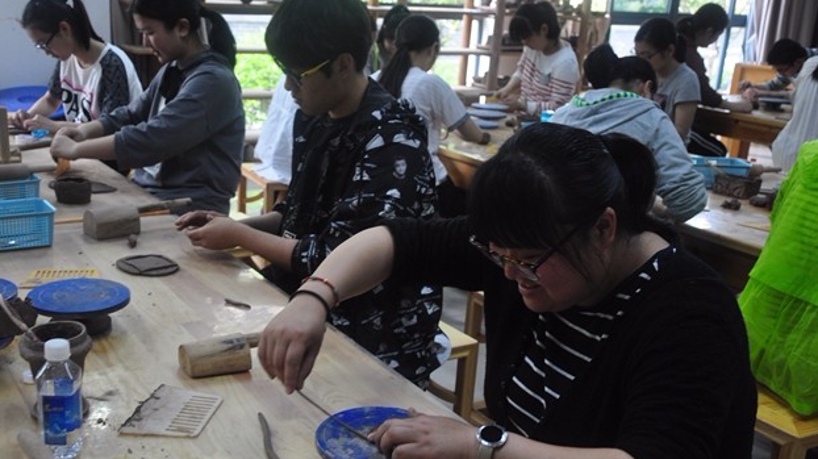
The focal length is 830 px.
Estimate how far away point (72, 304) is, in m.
1.76
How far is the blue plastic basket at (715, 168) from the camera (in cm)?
384.2
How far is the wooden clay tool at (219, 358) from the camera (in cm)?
161.7
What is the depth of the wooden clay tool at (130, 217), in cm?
240.6
